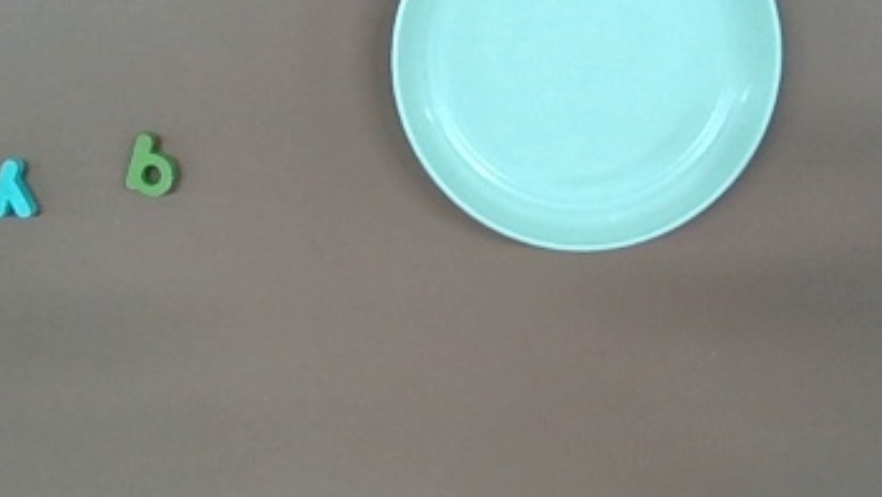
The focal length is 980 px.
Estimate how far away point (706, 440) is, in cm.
58.2
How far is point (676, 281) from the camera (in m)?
0.555
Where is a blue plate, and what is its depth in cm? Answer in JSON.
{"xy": [585, 34], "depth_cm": 51.4}
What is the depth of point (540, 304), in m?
0.558
